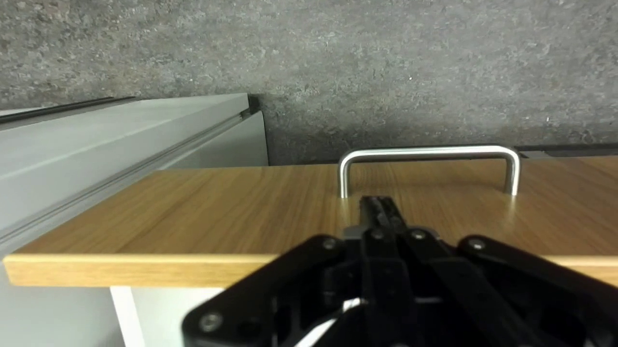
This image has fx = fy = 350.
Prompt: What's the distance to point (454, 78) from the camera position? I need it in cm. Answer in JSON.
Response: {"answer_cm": 89.9}

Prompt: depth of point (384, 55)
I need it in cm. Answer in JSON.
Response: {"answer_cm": 90.6}

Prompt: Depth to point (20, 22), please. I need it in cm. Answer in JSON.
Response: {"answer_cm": 101.7}

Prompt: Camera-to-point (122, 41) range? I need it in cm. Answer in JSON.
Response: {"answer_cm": 99.1}

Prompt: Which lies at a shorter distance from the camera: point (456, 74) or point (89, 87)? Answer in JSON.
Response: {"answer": "point (456, 74)"}

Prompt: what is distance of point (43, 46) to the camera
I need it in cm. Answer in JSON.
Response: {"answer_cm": 102.8}

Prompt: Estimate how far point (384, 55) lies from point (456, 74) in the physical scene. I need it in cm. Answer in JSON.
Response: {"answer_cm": 18.9}

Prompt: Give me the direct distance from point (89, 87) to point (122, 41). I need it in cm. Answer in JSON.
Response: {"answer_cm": 17.9}

